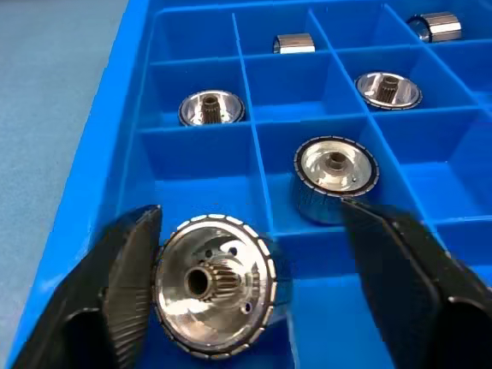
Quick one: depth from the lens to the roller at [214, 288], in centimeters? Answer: Around 9.9cm.
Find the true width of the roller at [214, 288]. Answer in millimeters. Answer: I'd estimate 41mm.
